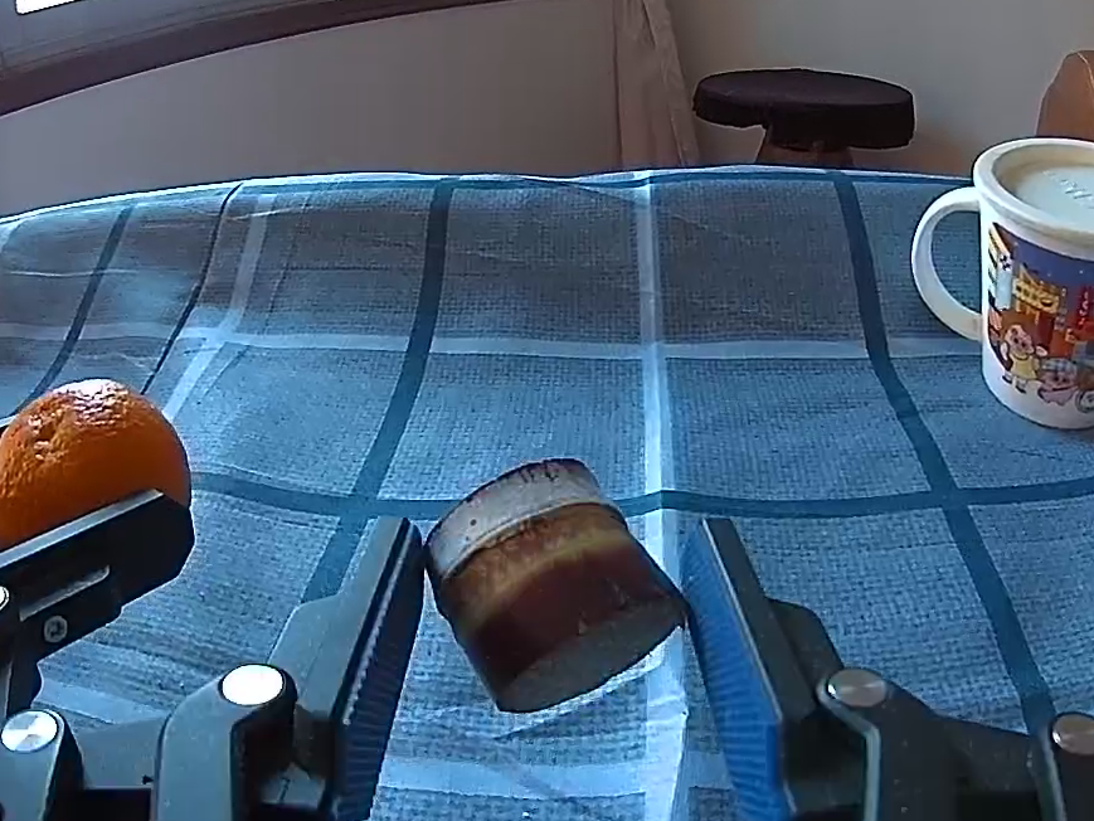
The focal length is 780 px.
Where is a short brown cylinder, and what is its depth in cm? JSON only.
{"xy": [549, 592], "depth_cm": 10.4}
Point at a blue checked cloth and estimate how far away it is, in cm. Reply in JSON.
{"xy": [773, 387], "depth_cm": 31.2}
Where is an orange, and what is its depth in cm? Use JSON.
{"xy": [87, 445], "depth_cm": 12.7}
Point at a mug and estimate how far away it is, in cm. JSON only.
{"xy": [1080, 223], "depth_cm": 22.8}
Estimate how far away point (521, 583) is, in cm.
10.6
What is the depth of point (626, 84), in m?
2.306
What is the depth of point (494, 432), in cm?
29.4
